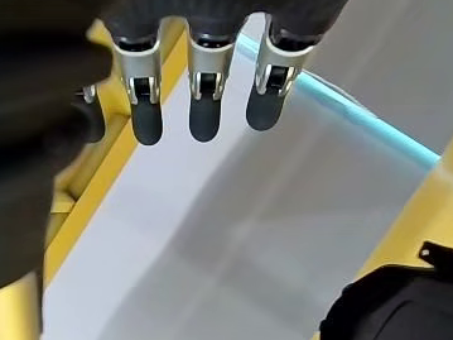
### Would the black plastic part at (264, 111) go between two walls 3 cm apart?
yes

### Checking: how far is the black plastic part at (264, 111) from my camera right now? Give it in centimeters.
16.2 cm

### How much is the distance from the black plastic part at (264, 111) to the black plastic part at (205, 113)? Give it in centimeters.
3.0 cm

